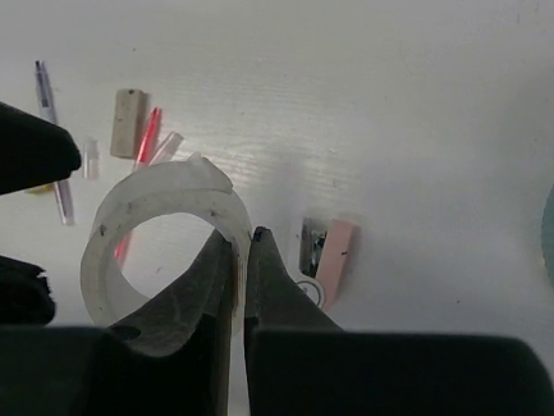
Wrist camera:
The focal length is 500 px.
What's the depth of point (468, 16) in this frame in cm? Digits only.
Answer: 34.1
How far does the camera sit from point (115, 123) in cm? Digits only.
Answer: 39.2
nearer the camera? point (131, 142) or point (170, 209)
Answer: point (170, 209)
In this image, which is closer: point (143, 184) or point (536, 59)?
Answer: point (143, 184)
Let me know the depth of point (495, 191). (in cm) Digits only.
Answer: 33.3
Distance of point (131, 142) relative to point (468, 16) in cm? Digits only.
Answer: 26.4
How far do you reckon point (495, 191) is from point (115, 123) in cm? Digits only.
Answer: 28.4
